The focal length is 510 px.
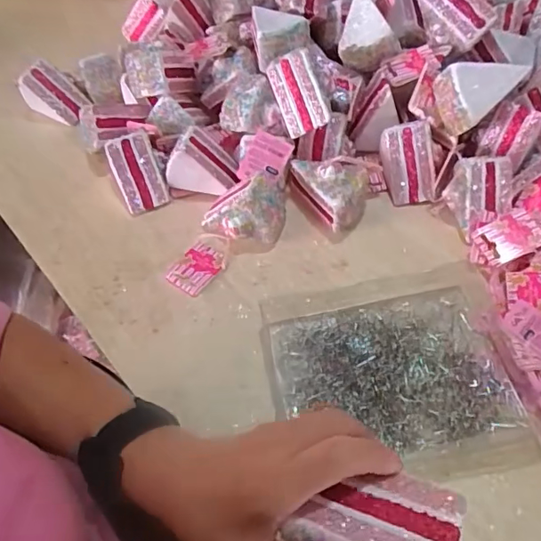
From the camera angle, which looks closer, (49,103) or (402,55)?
(402,55)

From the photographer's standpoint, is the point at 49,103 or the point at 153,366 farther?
the point at 49,103

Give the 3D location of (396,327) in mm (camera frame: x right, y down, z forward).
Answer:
(123, 55, 497)

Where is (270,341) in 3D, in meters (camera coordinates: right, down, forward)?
(0.000, 0.071, 0.510)

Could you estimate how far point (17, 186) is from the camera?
678 mm

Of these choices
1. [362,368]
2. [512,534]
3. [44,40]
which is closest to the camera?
[512,534]

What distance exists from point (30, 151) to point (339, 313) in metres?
0.514

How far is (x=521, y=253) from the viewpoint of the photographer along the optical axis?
1.694ft

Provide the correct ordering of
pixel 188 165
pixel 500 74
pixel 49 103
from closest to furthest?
1. pixel 500 74
2. pixel 188 165
3. pixel 49 103

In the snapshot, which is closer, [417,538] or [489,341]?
[417,538]

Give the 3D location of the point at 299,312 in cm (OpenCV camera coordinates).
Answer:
(3.0, 4.3, 52.0)

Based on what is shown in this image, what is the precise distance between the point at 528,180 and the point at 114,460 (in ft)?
1.674

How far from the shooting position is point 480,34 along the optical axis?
60.3 centimetres

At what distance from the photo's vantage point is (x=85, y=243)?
0.608 m

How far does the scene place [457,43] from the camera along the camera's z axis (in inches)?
23.95

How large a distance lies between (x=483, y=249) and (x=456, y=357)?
126 mm

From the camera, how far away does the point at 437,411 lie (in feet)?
1.477

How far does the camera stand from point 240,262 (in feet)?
1.871

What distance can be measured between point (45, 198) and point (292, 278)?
0.342m

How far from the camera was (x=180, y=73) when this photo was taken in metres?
0.675

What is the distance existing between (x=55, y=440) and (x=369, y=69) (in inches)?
21.46

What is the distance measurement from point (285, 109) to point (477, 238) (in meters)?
0.257

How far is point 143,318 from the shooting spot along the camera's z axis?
53.4 cm
